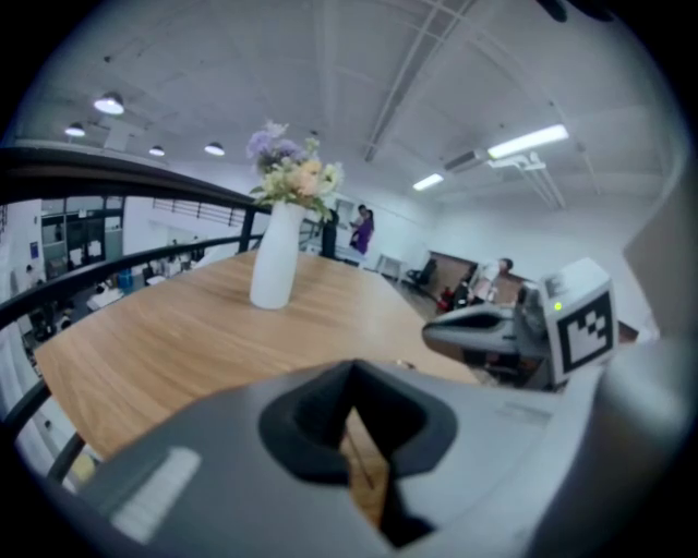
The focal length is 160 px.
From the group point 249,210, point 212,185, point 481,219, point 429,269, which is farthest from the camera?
point 429,269

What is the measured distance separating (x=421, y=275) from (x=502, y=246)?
2337mm

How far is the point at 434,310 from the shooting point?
3511 mm

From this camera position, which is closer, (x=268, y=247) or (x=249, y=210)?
(x=268, y=247)

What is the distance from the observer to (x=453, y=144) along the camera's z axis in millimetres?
2371

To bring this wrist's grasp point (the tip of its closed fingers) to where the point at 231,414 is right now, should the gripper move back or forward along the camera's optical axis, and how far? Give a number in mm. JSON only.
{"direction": "back", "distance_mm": 70}

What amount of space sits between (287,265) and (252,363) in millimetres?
208

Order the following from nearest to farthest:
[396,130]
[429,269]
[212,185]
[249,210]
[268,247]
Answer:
1. [268,247]
2. [212,185]
3. [249,210]
4. [396,130]
5. [429,269]

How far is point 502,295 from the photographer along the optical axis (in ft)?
8.005

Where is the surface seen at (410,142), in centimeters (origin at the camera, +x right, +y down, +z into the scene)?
(133.4, -303.4, 287.1)

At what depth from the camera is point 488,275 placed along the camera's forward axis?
220.8cm

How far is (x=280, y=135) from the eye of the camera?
22.4cm

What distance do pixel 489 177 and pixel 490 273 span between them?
2.275m

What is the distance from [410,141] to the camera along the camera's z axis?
283.6 centimetres

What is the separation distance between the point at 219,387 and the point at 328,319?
0.886ft

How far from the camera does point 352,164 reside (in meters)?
4.358

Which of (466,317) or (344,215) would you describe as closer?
(466,317)

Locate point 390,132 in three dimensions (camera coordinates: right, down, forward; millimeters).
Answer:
(848, -3057, 2673)

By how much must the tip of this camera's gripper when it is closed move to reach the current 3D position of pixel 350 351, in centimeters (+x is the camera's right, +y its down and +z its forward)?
(-0.7, 8.8, 19.6)

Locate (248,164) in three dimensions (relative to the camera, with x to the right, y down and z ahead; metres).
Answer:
(-2.954, -3.358, 3.724)

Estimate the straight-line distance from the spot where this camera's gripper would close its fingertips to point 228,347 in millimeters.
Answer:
227

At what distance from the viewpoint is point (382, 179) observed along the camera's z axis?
4.620 meters

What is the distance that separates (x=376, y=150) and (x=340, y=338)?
15.825 ft

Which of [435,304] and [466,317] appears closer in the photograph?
[466,317]

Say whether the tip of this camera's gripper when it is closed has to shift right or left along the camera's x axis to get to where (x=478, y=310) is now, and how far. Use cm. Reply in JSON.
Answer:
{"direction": "right", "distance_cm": 15.1}

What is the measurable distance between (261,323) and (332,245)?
51.94 inches

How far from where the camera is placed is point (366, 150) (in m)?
3.884
